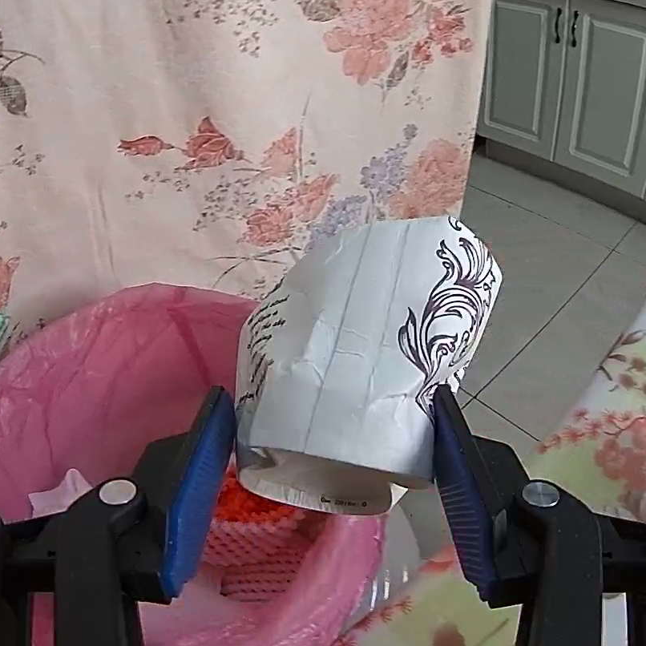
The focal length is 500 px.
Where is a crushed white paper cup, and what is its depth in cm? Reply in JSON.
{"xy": [381, 315], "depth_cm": 11.4}
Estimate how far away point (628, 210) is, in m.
1.514
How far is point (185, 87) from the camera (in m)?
0.337
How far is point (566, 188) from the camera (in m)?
1.704
